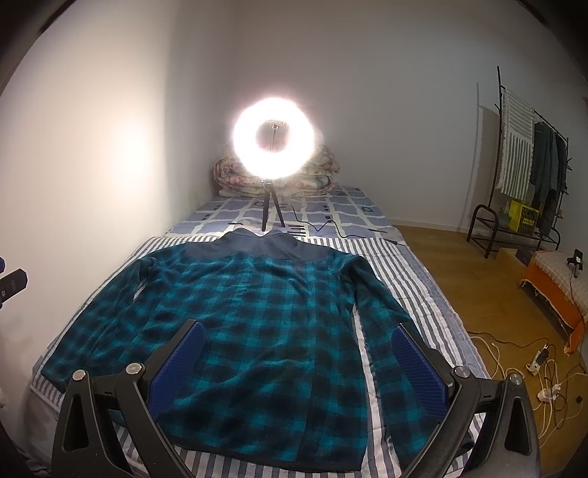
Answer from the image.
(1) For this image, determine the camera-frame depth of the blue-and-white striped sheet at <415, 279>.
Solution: 22.2 inches
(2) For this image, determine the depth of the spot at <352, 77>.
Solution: 53.6 inches
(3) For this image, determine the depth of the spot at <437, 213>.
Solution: 71.6 inches
